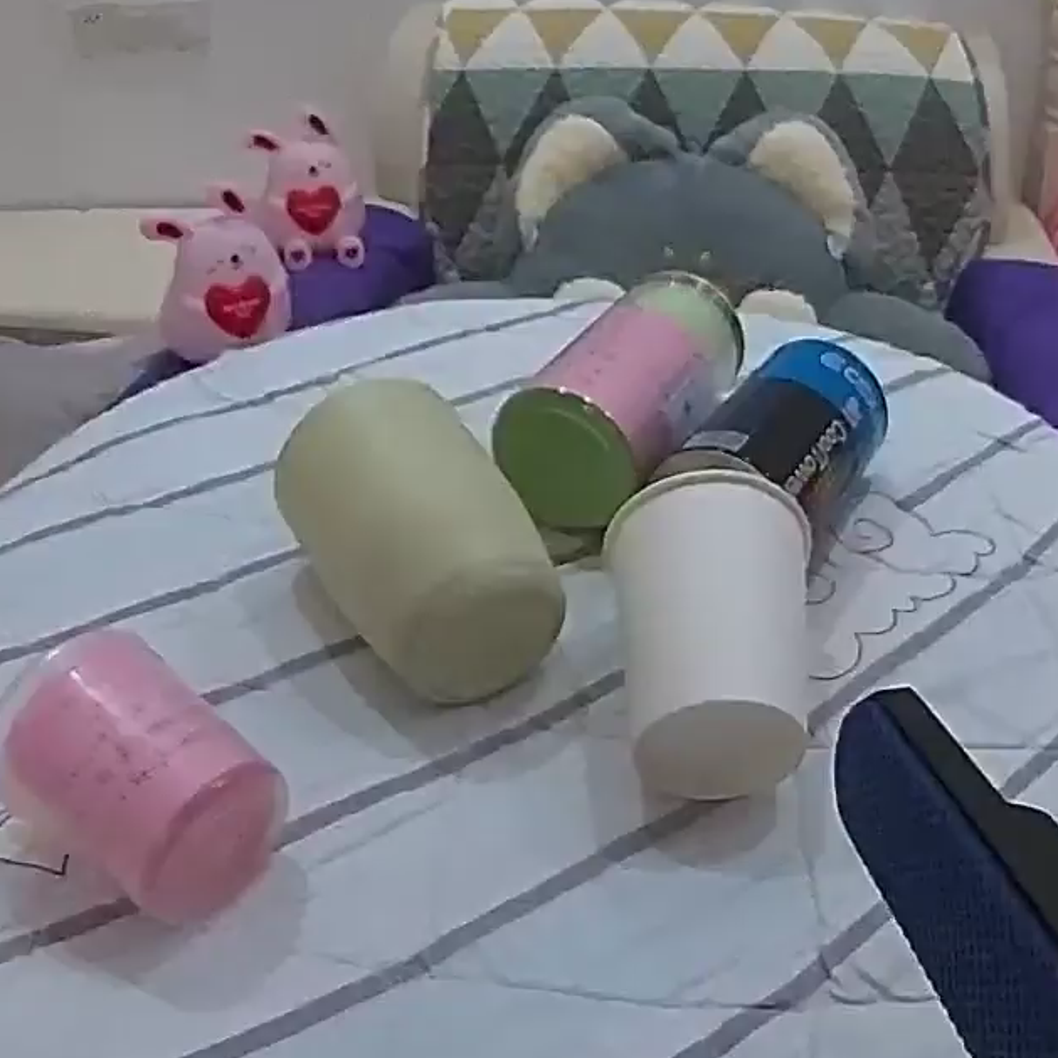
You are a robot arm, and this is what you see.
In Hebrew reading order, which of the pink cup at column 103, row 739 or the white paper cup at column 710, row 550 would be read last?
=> The pink cup.
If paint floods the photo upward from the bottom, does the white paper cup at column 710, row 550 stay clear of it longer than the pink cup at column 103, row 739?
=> Yes.
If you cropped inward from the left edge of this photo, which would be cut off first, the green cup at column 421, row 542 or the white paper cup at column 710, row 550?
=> The green cup.
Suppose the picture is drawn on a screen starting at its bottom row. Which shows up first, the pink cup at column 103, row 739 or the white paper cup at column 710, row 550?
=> The pink cup.
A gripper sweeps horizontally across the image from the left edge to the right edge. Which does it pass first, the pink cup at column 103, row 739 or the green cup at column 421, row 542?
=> The pink cup.
